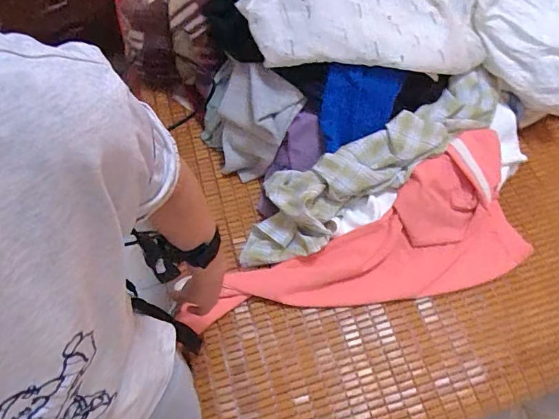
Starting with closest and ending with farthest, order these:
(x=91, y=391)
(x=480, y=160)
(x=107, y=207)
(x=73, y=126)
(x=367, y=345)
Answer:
(x=73, y=126), (x=107, y=207), (x=91, y=391), (x=367, y=345), (x=480, y=160)

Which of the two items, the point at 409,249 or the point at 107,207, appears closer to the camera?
the point at 107,207

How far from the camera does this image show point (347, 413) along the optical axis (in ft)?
2.572

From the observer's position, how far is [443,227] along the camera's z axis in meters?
0.894

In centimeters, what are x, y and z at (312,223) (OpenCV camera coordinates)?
(6.6, 2.8, 85.8)

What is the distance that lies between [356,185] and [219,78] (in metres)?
0.395

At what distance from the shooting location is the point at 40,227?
204 mm

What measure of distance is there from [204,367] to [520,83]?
88.9 centimetres

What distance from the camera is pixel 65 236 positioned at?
21.6cm

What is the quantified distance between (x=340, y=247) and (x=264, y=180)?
22.8 cm

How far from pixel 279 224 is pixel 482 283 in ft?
1.416

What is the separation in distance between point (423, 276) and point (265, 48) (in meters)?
0.557

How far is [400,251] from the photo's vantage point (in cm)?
88.9

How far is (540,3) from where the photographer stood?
91.7 centimetres

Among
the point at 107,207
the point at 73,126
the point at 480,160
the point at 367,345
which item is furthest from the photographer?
the point at 480,160

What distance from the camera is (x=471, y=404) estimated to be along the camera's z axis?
2.576ft

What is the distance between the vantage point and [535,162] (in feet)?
3.320

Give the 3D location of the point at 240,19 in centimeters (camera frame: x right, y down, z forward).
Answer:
(-7.9, -38.3, 87.6)

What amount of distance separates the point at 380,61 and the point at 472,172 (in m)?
0.298

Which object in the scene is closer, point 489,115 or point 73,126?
point 73,126

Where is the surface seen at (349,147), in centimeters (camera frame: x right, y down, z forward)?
(14.3, -12.6, 88.9)

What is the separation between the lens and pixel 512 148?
996 mm
